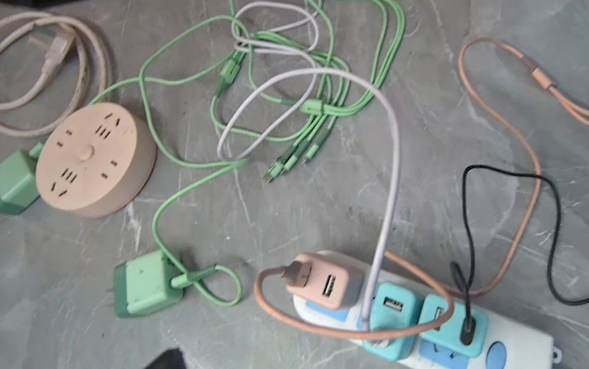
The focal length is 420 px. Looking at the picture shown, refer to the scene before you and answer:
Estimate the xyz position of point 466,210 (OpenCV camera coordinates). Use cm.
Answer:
(14.4, 2.1, 33.7)

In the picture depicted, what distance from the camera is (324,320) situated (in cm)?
32.4

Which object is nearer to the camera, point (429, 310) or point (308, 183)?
point (429, 310)

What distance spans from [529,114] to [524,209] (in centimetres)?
8.3

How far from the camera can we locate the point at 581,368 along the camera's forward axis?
10.95 inches

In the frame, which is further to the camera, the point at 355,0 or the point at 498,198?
the point at 355,0

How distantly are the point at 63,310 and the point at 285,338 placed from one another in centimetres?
20.7

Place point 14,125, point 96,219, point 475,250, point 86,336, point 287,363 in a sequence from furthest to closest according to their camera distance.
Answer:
1. point 14,125
2. point 96,219
3. point 86,336
4. point 287,363
5. point 475,250

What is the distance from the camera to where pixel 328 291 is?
28.6 centimetres

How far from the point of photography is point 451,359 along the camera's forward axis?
28.6cm

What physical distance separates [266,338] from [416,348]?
0.128m

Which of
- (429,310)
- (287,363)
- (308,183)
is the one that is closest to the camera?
(429,310)

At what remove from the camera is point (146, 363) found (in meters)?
0.402

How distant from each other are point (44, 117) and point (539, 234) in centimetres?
51.7

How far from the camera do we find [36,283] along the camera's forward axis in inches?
18.30

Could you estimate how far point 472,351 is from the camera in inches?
9.71

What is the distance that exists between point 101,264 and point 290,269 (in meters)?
0.233

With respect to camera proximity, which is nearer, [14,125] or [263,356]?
[263,356]

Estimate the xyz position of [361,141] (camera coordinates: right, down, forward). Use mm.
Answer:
(64, -38, 389)

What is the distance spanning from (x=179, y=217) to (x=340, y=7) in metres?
0.252

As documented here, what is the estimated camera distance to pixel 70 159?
45.8 centimetres

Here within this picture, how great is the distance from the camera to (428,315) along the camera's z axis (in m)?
0.257

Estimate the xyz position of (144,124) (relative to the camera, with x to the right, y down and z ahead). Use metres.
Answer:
(-0.141, -0.059, 0.463)
